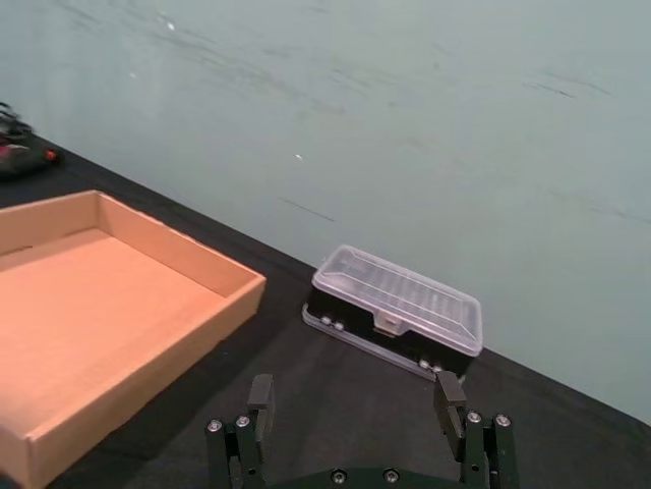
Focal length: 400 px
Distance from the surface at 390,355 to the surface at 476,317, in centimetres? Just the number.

9.2

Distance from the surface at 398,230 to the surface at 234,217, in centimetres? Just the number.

34.4

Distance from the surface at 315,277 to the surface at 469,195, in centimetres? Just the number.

38.4

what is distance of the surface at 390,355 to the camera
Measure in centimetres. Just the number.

35.6

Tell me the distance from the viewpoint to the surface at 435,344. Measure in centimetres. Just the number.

34.1

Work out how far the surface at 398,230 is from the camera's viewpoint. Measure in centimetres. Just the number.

70.2

